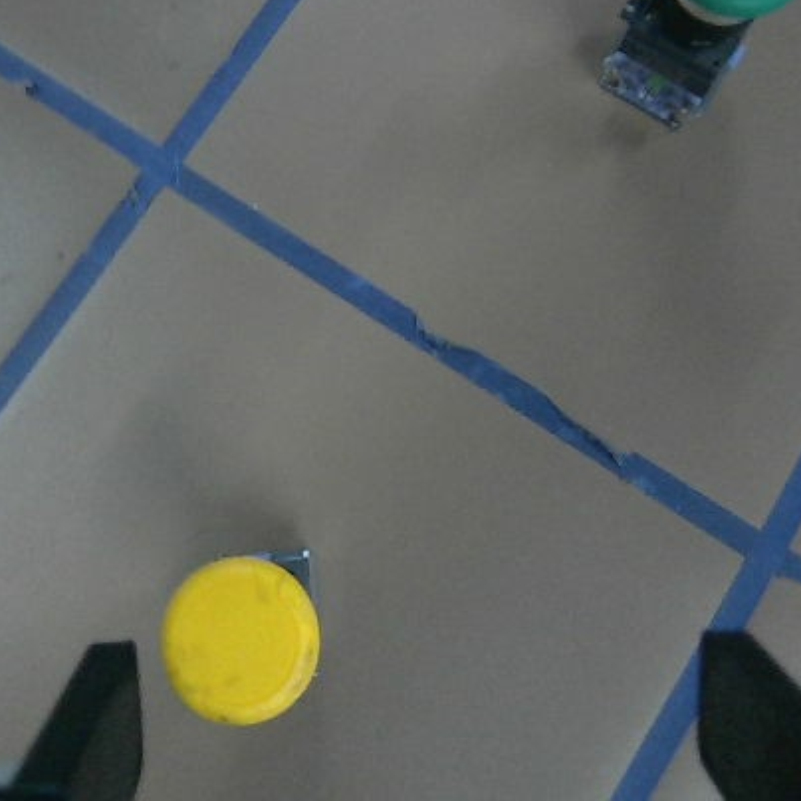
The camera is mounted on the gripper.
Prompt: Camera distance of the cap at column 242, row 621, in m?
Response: 0.219 metres.

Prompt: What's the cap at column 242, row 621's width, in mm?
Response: 37 millimetres.

